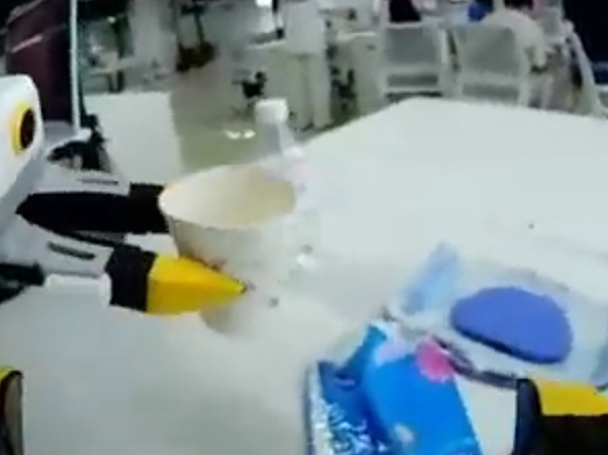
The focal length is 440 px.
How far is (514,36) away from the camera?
212.9cm

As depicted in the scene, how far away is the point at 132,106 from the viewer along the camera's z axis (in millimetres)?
1927

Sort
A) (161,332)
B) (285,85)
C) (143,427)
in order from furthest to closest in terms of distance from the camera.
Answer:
(285,85) → (161,332) → (143,427)

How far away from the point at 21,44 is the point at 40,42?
0.104m

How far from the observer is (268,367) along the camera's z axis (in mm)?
341

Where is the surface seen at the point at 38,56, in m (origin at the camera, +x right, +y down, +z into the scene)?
(-0.446, -0.284, 0.595)

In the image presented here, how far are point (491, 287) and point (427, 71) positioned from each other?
2.737 metres

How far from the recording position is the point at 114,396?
0.317 metres

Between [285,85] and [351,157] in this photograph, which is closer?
[351,157]

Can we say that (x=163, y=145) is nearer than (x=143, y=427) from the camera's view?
No

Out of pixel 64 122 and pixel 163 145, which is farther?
pixel 163 145

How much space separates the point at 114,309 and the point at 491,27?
2554mm

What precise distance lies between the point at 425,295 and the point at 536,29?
2.566 metres

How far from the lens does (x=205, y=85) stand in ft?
16.638

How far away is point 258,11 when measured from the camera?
5143mm

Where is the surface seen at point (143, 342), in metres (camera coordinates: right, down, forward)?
(-0.147, 0.111, 0.378)

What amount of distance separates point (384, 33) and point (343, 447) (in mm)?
3138

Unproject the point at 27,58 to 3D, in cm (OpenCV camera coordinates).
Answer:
(-48.9, -29.6, 62.0)

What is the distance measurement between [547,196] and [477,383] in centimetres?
34.8

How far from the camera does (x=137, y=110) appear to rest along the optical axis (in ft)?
6.374

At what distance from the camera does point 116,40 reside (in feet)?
15.776

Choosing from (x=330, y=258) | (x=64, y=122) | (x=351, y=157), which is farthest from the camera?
(x=351, y=157)

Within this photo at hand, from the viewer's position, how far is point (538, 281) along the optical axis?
1.191 feet
